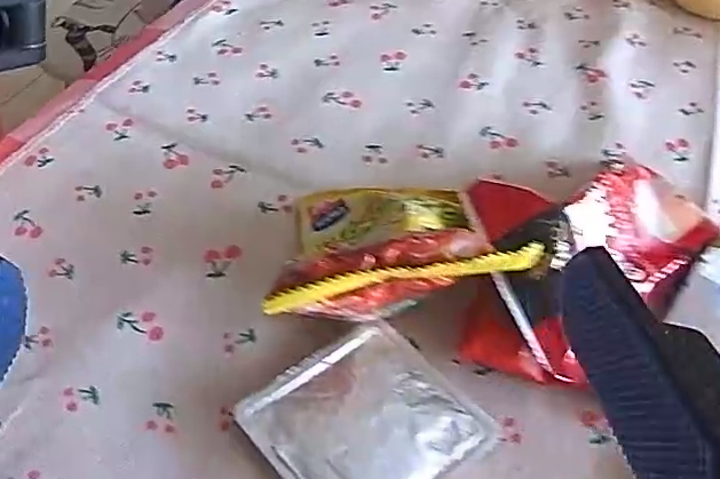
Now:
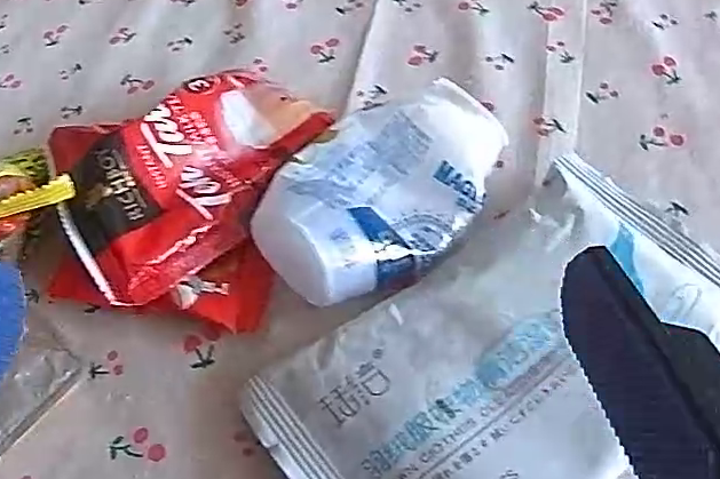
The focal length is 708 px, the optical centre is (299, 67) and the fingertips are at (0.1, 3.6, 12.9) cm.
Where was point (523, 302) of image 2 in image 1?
out of view
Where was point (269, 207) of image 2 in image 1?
[696, 302]
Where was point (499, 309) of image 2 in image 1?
out of view
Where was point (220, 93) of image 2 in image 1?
[632, 180]
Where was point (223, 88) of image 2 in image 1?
[634, 176]
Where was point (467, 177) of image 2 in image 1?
out of view
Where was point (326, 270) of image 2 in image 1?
out of view
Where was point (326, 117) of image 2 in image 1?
[711, 222]
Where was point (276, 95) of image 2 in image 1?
[672, 192]
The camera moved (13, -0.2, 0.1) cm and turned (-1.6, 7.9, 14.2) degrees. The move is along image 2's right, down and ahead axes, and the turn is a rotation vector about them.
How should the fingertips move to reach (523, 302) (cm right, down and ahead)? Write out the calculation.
Same point in image 1: out of view, so can't triangulate
Estimated depth ≈ 18.6 cm
Right of the camera ≈ 6.4 cm
Down from the camera ≈ 6.7 cm
From the fingertips = (right, down, depth) − fingertips = (6.4, 6.7, 18.6) − (0.1, 3.6, 12.9) = (6.3, 3.1, 5.7) cm
Would closing now pinch that exact spot? no
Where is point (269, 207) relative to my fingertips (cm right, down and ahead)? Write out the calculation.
Same point in image 1: (696, 302)
Lens distortion: too large to triangulate
Estimated depth ≈ 21.7 cm
Right of the camera = (x − centre x) × depth ÷ focal length = (269 − 299) × 21.7 ÷ 708 = -0.9 cm
Down from the camera = (y − centre y) × depth ÷ focal length = (207 − 67) × 21.7 ÷ 708 = 4.3 cm
From the fingertips = (right, down, depth) − fingertips = (-0.9, 4.3, 21.7) − (0.1, 3.6, 12.9) = (-1.0, 0.7, 8.8) cm
Would closing now pinch that exact spot? no
